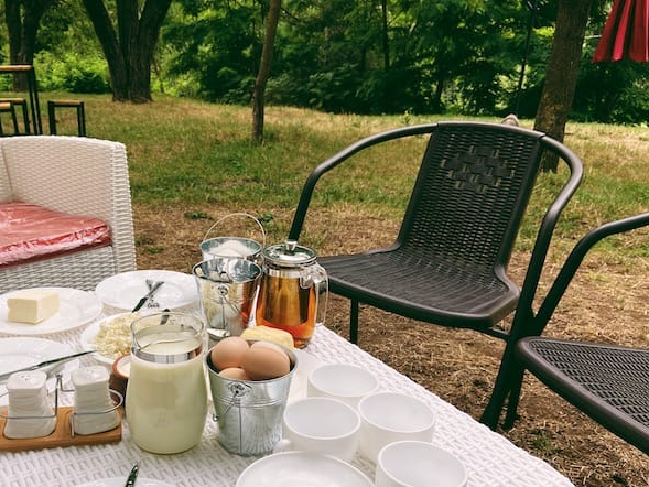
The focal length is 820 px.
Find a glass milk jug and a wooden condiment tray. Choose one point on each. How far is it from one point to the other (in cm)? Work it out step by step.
Glass milk jug: pixel (166, 382), depth ≈ 95.0 cm
Wooden condiment tray: pixel (55, 436), depth ≈ 100.3 cm
Gap across the image ≈ 15.8 cm
Depth gap = 100.3 − 95.0 = 5.3 cm
Distance = √(gap across the image² + depth gap²) = √(15.8² + 5.3²) = 16.7 cm
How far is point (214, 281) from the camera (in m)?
1.156
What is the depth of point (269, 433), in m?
0.981
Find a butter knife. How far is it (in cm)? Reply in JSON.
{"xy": [10, 372], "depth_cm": 113.7}
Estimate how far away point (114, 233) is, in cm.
193.8
